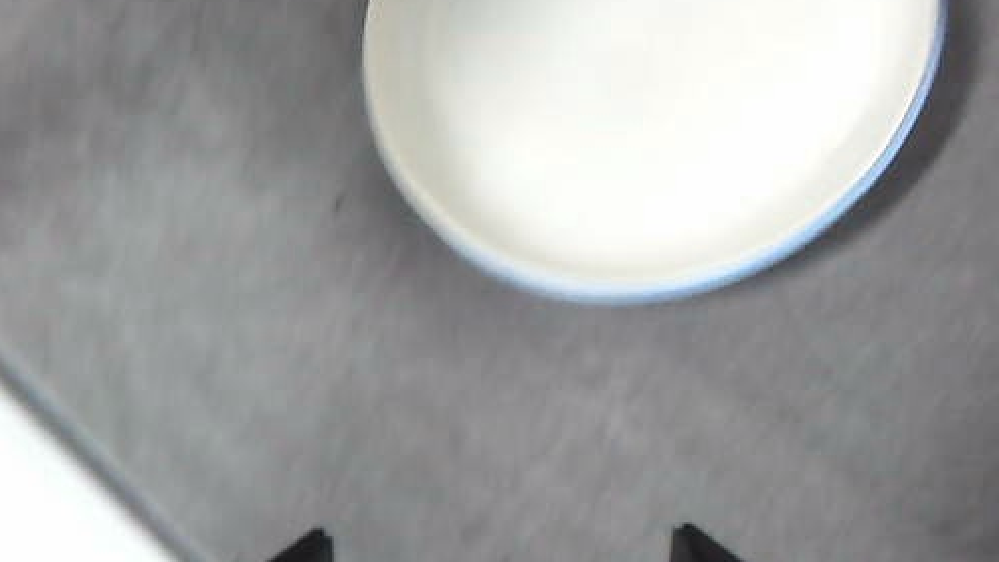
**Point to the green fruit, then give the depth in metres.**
No green fruit in view, so I can't say.

